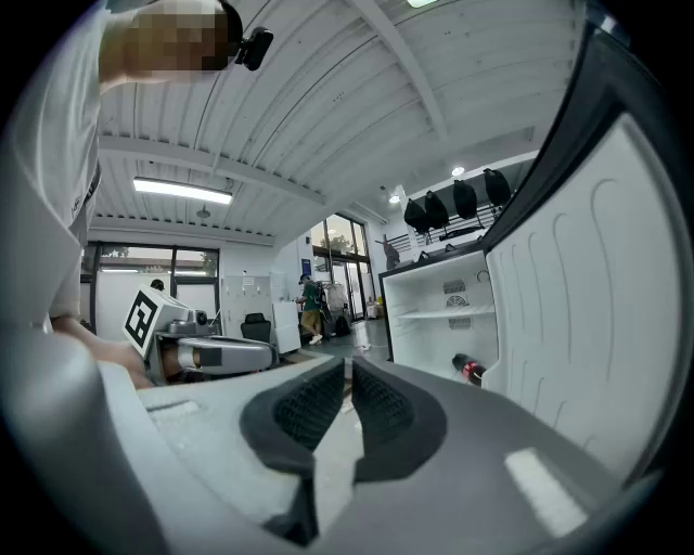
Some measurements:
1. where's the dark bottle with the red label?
It's lying in the bottom of the open fridge, below the shelf.
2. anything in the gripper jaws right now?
The gripper isn't holding anything; there's nothing between its black fingers.
3. Pixel (x=306, y=261) vs pixel (x=287, y=149): is the first one nearer the camera? Write 1 for yes and 0 for no.
0
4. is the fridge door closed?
No, it's open.
5. Pixel (x=331, y=263) or the dark bottle at (x=468, y=369): which one is nearer the camera?
the dark bottle at (x=468, y=369)
